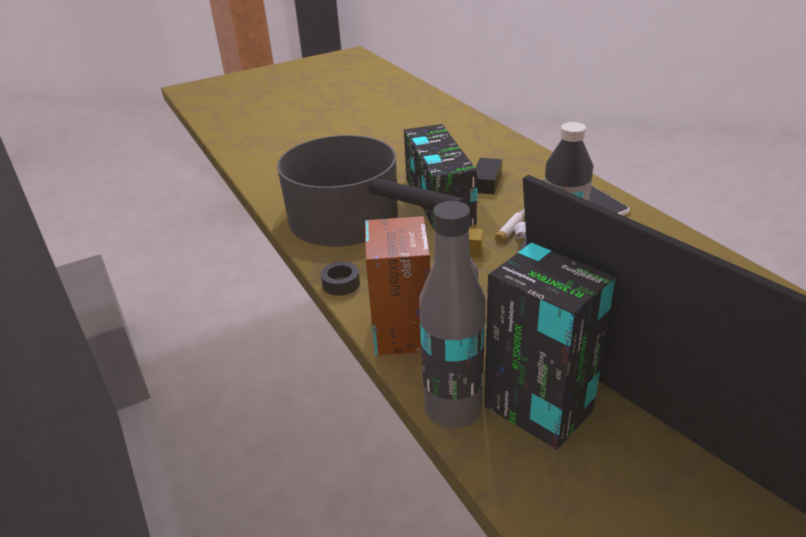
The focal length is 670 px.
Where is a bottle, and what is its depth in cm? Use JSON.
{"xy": [452, 324], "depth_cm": 58.4}
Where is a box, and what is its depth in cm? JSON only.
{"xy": [545, 341], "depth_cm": 57.5}
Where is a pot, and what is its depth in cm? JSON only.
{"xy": [348, 203], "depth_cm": 90.3}
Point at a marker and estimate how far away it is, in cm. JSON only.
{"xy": [510, 226], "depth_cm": 93.8}
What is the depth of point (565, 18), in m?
3.177
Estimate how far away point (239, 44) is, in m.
2.385
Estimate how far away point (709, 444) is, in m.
0.613
